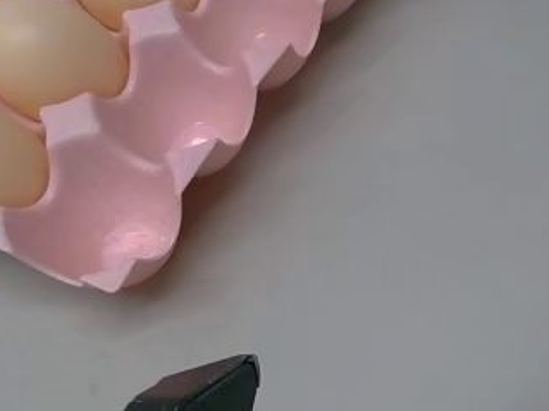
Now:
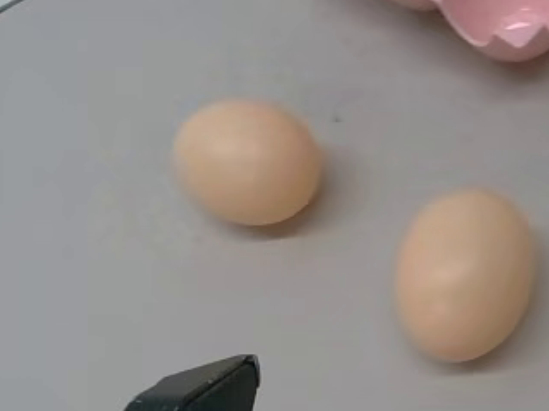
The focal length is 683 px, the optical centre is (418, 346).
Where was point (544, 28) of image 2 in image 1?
[139, 260]
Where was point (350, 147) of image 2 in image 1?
out of view
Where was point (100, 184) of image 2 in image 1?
out of view
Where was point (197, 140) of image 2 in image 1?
out of view
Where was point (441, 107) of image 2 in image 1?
[54, 354]
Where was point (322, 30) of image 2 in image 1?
out of view
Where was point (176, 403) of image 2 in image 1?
on the gripper
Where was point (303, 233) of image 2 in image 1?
out of view
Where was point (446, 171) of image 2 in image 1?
out of view
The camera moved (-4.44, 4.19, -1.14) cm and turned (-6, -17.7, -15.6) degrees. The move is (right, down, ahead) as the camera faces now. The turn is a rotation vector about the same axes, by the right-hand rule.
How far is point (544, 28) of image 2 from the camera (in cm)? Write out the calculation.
Match in image 1: (139, 260)
Lens distortion: small
Without the rotation = (139, 260) rotated by (6, 17.7, 15.6) degrees = (399, 153)
Parallax in x = 399 - 544 = -145 px
Pixels from centre = 399 - 418 = -19 px
Depth = (focal length × move right - pixels from centre × move ahead) / parallax = (683 × (-4.44) - (-19) × (-1.14)) / (-145) = (-3032.52 - 21.66) / (-145) = -3054.18 / (-145) = 21.1 cm
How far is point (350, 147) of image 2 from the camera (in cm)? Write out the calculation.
Match in image 1: out of view, so can't triangulate
Estimated depth ≈ 23.1 cm
